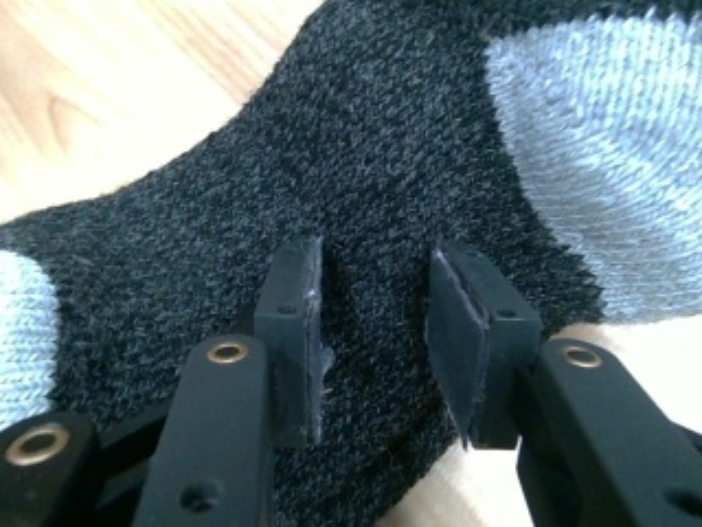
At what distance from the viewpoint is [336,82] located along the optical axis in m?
0.105

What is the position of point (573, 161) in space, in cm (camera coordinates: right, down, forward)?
(4.8, -2.2, 10.3)

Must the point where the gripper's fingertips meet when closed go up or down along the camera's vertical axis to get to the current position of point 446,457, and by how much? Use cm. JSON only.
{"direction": "down", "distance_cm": 3.3}

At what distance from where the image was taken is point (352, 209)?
0.105 metres

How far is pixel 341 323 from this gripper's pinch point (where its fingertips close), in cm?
1.5

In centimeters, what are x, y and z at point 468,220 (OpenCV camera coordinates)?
(2.6, -0.9, 10.6)

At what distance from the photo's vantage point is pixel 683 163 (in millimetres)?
96

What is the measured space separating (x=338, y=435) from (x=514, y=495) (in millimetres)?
44

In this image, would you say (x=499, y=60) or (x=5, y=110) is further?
(x=5, y=110)

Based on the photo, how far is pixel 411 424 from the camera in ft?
0.319

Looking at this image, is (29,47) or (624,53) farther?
(29,47)

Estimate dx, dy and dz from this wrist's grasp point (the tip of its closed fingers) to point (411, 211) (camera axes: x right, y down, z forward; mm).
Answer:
(8, -18, -9)

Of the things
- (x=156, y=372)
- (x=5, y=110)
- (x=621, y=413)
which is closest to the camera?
(x=621, y=413)

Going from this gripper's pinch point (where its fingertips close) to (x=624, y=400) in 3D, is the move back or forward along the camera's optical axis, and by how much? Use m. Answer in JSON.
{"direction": "back", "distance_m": 0.053}

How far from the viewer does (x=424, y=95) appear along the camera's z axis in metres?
0.104

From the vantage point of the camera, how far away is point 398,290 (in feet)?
0.338

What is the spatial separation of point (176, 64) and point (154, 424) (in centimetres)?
14.4

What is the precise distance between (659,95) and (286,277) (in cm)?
8.2

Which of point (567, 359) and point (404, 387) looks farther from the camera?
point (404, 387)

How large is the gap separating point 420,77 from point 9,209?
0.409ft

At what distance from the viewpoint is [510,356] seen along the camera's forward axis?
7.2 cm

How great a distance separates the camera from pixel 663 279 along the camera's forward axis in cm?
9.9

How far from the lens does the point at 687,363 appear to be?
0.395 feet

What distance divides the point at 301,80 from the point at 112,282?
0.061 metres

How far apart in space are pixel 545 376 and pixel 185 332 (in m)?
0.068

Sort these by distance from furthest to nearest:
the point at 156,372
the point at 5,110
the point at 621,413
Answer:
the point at 5,110, the point at 156,372, the point at 621,413

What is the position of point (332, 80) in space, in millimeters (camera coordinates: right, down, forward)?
(-4, -41, 106)
